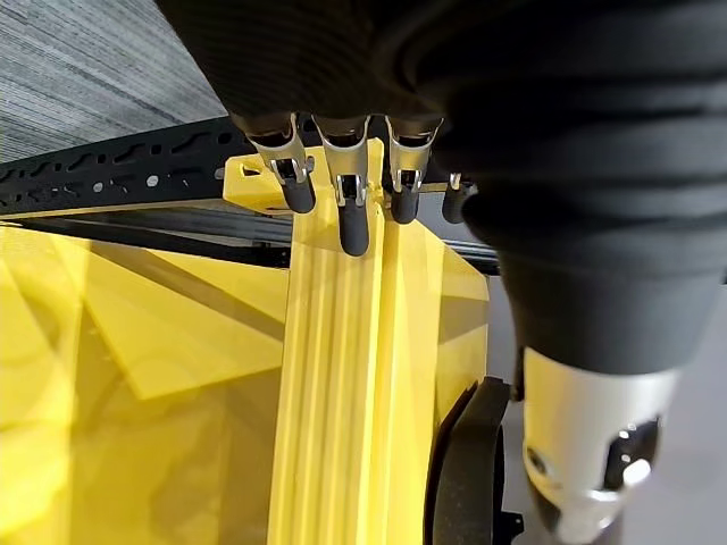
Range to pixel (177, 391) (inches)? 16 in
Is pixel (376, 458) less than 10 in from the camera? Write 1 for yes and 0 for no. 1
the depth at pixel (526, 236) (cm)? 5 cm
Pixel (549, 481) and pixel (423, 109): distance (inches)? 3 in
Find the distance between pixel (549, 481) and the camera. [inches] 3 in
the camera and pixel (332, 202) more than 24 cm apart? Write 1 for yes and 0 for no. 0
